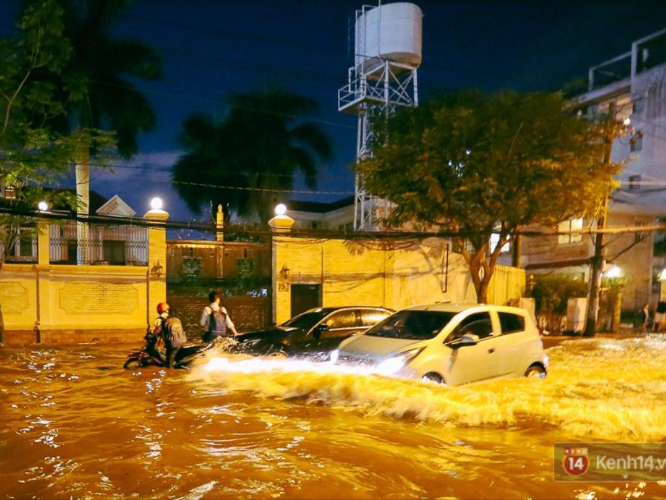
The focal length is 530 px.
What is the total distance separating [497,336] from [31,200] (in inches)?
457

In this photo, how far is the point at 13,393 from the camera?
8.39 metres

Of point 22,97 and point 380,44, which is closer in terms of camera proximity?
point 22,97

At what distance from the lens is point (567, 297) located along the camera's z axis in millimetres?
20256

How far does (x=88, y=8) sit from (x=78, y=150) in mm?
10618

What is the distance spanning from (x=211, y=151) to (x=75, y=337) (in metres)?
14.6

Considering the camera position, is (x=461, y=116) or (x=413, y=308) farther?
(x=461, y=116)

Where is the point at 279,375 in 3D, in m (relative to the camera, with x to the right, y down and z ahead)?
(-0.92, 2.15, 9.02)

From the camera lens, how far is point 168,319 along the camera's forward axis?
9934 mm

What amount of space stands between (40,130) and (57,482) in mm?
10465

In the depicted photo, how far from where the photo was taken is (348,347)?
27.6 feet

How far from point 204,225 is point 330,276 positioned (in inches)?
216

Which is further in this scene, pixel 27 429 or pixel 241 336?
pixel 241 336

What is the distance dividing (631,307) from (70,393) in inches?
1035

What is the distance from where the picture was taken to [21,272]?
45.4 feet

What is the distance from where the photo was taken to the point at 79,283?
47.1ft

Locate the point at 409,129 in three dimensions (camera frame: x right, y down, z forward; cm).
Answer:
(232, -365, 1616)

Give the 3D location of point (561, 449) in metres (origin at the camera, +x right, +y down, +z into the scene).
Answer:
(2.56, 2.24, 6.05)

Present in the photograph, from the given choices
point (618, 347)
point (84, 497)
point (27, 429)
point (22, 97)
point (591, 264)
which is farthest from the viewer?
point (591, 264)

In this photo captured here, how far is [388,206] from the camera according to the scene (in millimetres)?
23480

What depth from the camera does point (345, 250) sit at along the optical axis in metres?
17.2

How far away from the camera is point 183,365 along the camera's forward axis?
1012cm

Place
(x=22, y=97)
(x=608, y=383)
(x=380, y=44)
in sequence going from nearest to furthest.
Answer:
(x=608, y=383)
(x=22, y=97)
(x=380, y=44)
